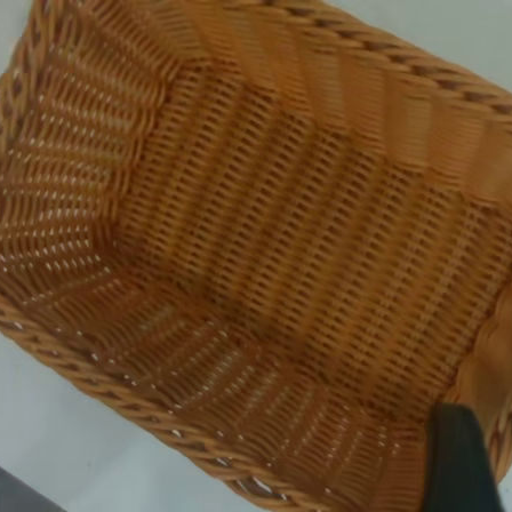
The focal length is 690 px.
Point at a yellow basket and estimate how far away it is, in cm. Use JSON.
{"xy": [310, 253], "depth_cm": 38.1}
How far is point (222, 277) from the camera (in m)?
0.397
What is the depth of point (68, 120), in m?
0.365
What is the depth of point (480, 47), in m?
0.363
